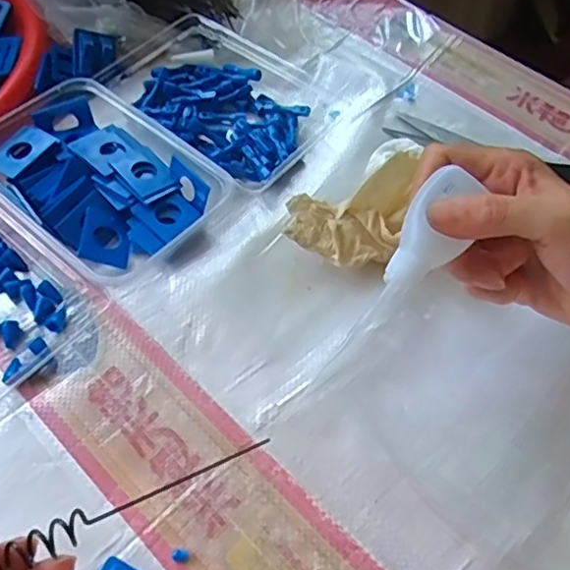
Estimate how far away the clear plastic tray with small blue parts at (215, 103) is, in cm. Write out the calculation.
Edge pixels: (143, 43), (303, 155)
Real span ~ 15.4 cm
Apparent span = sqrt((303 - 143)**2 + (155 - 43)**2) = 195 px
Focal length ~ 620 px
Depth = focal length * real span / apparent span = 620 * 15.4 / 195 = 49.0 cm
